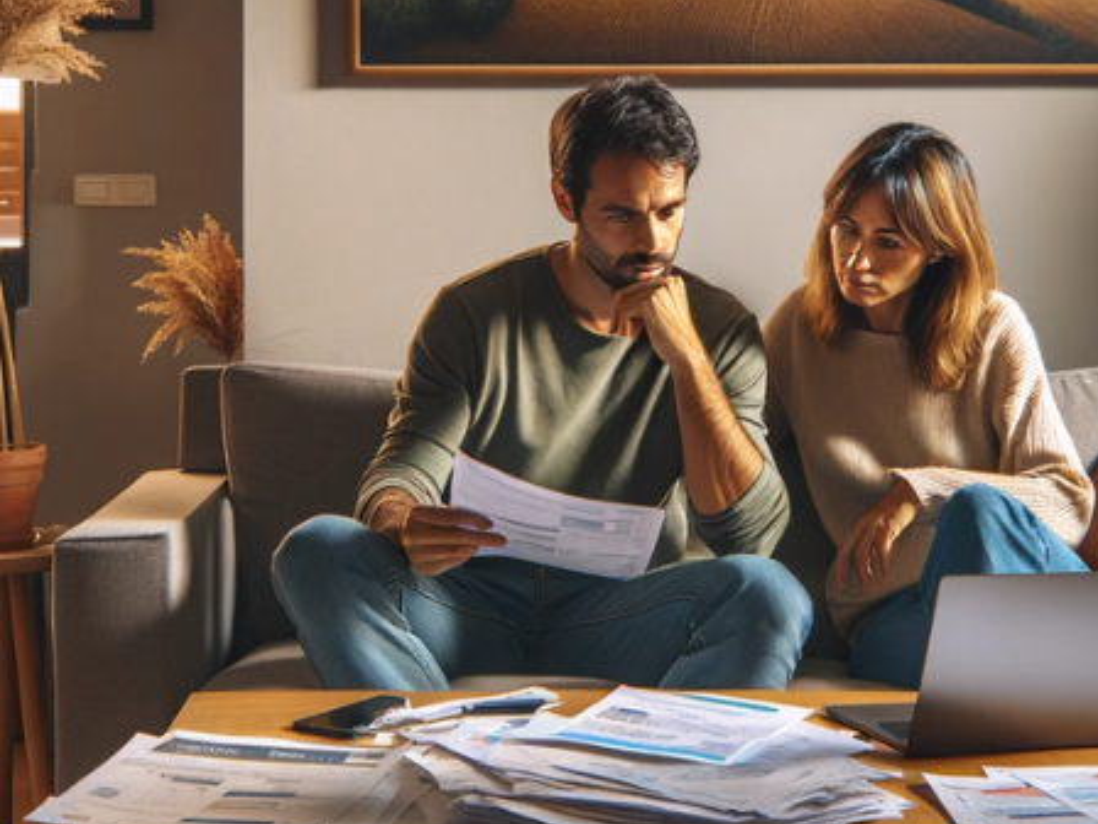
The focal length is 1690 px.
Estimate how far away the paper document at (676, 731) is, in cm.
144.9
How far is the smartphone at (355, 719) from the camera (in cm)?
150.8
